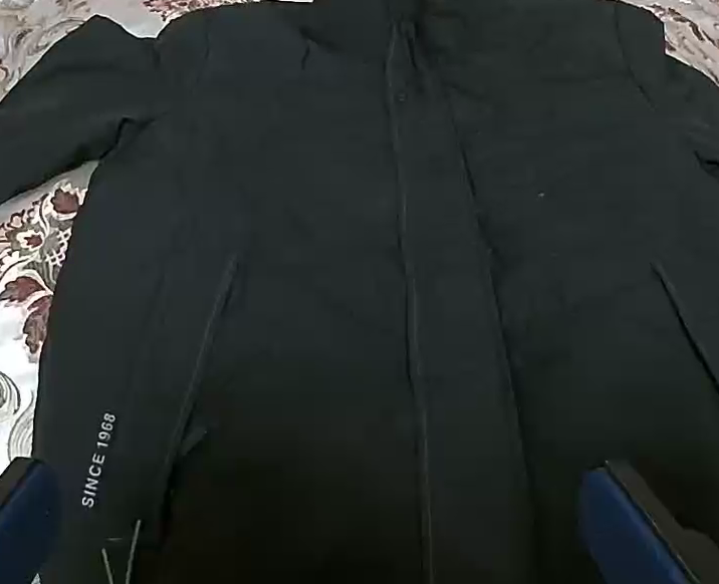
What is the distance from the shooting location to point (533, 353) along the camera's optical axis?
36.8cm

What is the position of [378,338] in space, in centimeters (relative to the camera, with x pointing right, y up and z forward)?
(1.1, -2.9, 37.8)

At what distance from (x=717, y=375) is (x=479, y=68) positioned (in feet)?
1.25

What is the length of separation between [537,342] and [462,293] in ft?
0.21

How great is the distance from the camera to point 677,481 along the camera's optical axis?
11.84 inches

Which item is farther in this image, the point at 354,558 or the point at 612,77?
the point at 612,77

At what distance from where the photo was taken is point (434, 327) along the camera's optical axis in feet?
1.28

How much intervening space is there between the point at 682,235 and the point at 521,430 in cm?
21.5

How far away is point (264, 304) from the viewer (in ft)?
1.24

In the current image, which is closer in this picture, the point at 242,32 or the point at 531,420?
the point at 531,420

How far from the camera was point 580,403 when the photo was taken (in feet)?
1.10

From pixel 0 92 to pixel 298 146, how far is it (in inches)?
16.74

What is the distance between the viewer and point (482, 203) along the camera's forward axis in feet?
1.57

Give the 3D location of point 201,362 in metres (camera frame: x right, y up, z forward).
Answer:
(-0.090, -0.040, 0.342)

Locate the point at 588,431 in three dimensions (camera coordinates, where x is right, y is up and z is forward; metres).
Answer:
(0.129, -0.078, 0.325)

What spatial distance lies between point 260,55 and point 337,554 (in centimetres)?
44.7

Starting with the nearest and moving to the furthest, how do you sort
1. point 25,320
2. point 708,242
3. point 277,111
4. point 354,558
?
point 354,558 → point 25,320 → point 708,242 → point 277,111

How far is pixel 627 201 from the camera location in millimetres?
446

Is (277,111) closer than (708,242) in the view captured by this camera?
No

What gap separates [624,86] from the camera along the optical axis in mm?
525

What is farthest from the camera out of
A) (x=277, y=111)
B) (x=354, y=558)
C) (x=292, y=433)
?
(x=277, y=111)

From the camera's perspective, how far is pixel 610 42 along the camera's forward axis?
1.782ft

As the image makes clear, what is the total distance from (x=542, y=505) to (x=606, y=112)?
1.193 feet
